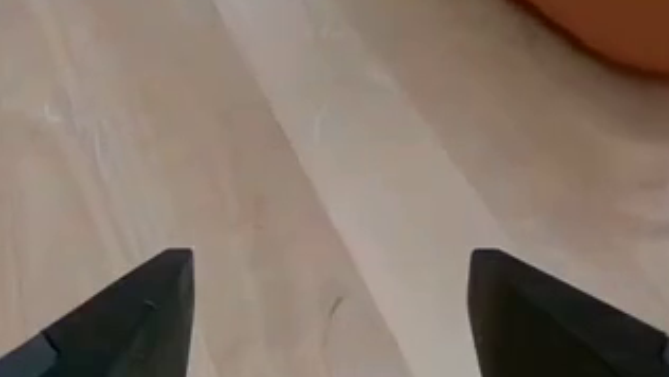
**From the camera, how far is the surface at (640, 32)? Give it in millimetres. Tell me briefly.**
I'd estimate 240 mm.

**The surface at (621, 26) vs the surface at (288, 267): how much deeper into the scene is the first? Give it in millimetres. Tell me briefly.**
Roughly 42 mm.

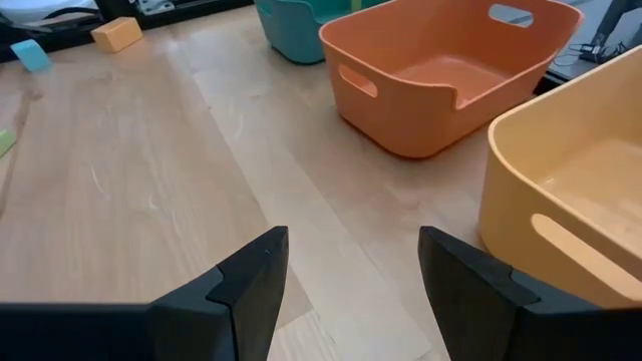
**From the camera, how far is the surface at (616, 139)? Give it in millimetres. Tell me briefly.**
I'd estimate 258 mm.

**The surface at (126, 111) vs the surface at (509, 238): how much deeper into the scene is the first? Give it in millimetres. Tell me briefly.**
Roughly 183 mm.

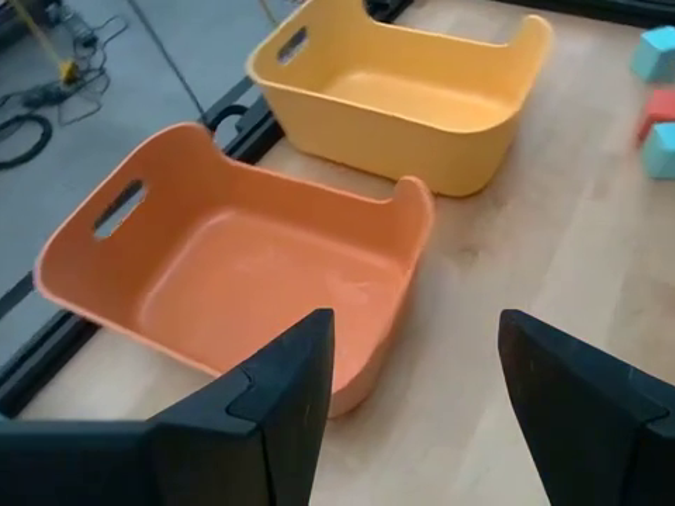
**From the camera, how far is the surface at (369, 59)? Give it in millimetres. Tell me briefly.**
I'd estimate 424 mm.

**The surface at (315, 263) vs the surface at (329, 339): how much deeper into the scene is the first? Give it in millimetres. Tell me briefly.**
Roughly 228 mm.

